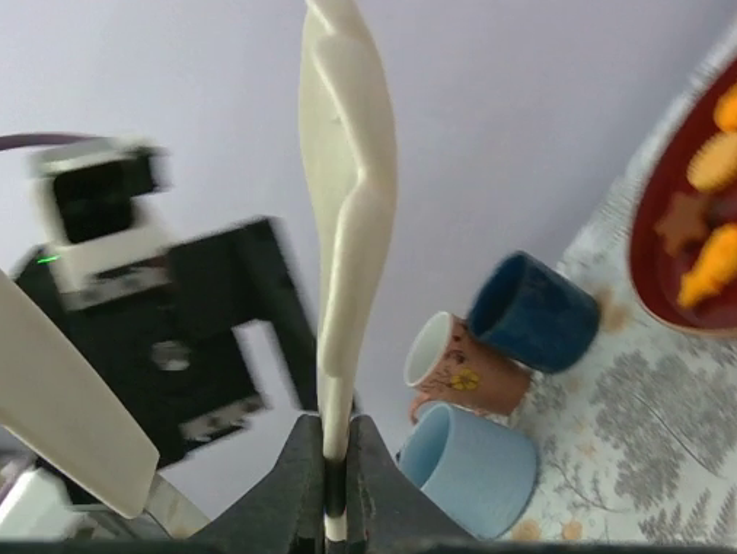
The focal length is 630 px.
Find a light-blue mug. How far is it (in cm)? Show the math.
Position in the image: (465, 458)
Edge pixels: (411, 435), (528, 502)
Span in pixels = √((528 − 411)² + (502 − 435)²) = 135 px
True span ≈ 11.8 cm
Distance from the camera = focal length × true span / span in pixels = 630 × 11.8 / 135 = 55.1 cm
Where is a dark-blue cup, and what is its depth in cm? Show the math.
Position in the image: (533, 318)
Edge pixels: (482, 285), (588, 346)
Span in pixels = √((588 − 482)² + (346 − 285)²) = 122 px
True span ≈ 11.3 cm
Distance from the camera = focal length × true span / span in pixels = 630 × 11.3 / 122 = 58.4 cm
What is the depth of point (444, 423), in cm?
56.3
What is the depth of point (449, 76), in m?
0.65
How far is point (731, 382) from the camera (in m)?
0.39
